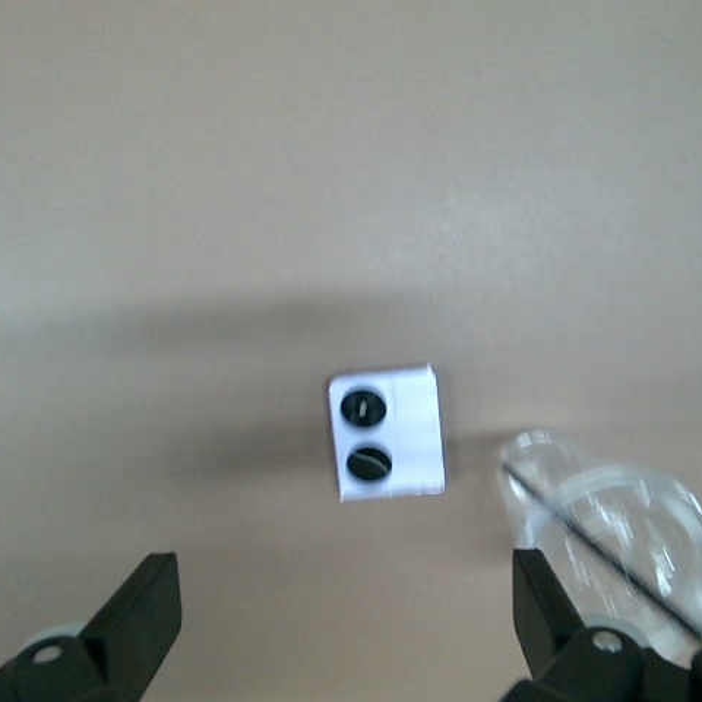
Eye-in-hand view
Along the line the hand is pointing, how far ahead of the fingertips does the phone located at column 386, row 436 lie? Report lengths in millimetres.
228
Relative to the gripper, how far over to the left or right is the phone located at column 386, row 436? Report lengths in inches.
0.6 right
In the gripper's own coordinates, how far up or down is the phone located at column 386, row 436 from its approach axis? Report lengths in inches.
1.0 down
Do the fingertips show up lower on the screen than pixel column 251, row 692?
no
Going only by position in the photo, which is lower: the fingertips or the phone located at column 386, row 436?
the fingertips
